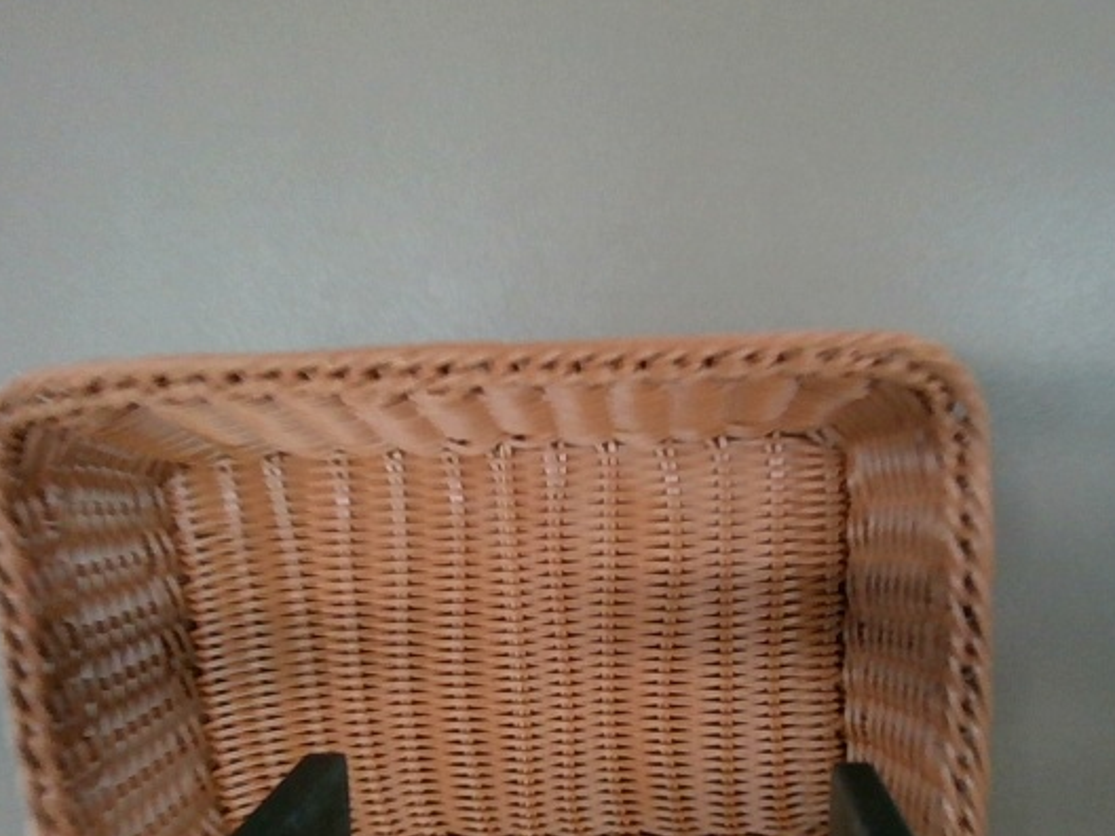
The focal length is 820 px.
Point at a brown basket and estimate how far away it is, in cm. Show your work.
Position in the image: (490, 370)
Edges: (8, 686), (990, 658)
Span in pixels = sqrt((990 - 8)^2 + (686 - 658)^2) = 982 px
Real span: about 34.4 cm
Distance = focal length * real span / span in pixels = 820 * 34.4 / 982 = 28.7 cm
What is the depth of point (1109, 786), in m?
0.355
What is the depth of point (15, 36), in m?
0.313
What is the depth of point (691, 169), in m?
0.320
